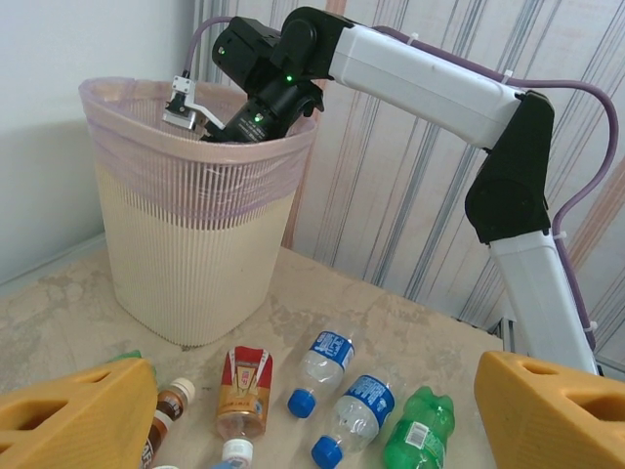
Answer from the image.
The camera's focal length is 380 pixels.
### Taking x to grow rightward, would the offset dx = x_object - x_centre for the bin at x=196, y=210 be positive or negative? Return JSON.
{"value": "negative"}

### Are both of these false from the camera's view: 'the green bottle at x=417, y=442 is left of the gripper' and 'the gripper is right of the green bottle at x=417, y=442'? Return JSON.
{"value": "yes"}

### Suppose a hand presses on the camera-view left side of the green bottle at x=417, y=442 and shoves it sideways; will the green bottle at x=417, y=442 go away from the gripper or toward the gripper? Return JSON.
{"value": "away from the gripper"}

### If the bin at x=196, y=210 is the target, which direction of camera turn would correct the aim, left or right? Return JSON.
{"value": "left"}

